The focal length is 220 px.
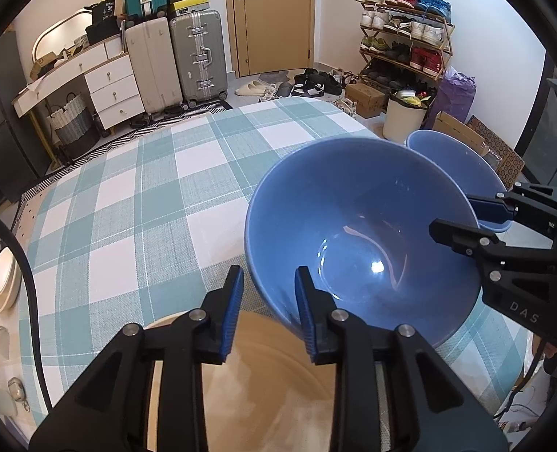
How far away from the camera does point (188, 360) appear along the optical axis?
2.12 inches

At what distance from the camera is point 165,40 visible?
36.19 inches

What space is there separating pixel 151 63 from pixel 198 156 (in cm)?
136.5

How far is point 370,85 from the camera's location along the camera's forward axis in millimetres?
1375

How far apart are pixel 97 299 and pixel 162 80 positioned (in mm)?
1559

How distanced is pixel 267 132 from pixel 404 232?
281mm

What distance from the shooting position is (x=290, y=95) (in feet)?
4.643

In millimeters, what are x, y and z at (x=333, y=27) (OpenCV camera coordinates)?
(589, -1982, 1531)

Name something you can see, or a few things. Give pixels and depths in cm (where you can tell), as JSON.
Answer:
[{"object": "checked table", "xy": [129, 205], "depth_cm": 26.5}, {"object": "large blue bowl", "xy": [361, 227], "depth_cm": 20.1}, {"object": "shoe rack", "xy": [405, 34]}, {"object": "beige plate", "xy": [260, 387], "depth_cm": 14.2}]

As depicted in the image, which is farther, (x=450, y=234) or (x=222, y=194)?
(x=222, y=194)

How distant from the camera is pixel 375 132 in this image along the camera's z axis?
3.953 feet

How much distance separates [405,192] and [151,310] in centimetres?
26.3

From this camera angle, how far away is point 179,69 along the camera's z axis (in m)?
1.139

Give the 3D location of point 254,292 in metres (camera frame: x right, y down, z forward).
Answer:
(-0.022, 0.062, 0.202)

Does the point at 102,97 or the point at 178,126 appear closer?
the point at 178,126

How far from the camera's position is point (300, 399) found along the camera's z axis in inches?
5.25

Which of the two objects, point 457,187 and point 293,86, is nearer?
point 457,187

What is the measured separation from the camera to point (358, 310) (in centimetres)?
16.6
